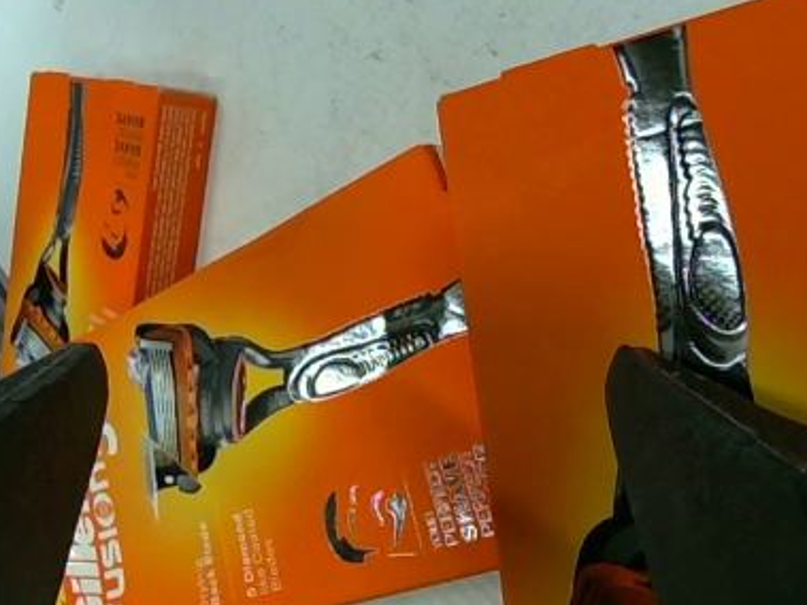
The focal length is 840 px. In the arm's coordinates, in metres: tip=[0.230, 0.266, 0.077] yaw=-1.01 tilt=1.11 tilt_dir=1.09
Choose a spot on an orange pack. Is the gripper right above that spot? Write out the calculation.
Orange pack: pixel (776, 192)
Going straight down, the gripper lands at: (570, 327)
Gap right in the picture ≈ 0.059 m
Gap up in the picture ≈ 0.027 m
Picture right, in the arm's axes = (cos(yaw), sin(yaw)) = (cos(-1.01), sin(-1.01)) = (0.532, -0.847)
Picture up, in the arm's axes = (-sin(yaw), cos(yaw)) = (0.847, 0.532)
Move = gap right · picture right + gap up · picture up = 0.059 · (0.532, -0.847) + 0.027 · (0.847, 0.532) = (0.054, -0.036) m
Goal = tip + move = (0.230, 0.266) + (0.054, -0.036) = (0.284, 0.230) m
Distance to move = √(0.054² + (-0.036)²) = 0.065 m
Lined up (within 0.02 m)? 0.065 ≥ 0.02, so no
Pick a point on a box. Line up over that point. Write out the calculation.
Box: pixel (288, 471)
Going straight down, the gripper lands at: (570, 327)
Gap right in the picture ≈ -0.064 m
Gap up in the picture ≈ -0.040 m
Picture right, in the arm's axes = (cos(yaw), sin(yaw)) = (cos(-1.01), sin(-1.01)) = (0.532, -0.847)
Picture up, in the arm's axes = (-sin(yaw), cos(yaw)) = (0.847, 0.532)
Move = gap right · picture right + gap up · picture up = -0.064 · (0.532, -0.847) + (-0.040) · (0.847, 0.532) = (-0.068, 0.033) m
Goal = tip + move = (0.230, 0.266) + (-0.068, 0.033) = (0.162, 0.299) m
Distance to move = √((-0.068)² + 0.033²) = 0.076 m
Lined up before the move (within 0.02 m)? 0.076 ≥ 0.02, so no
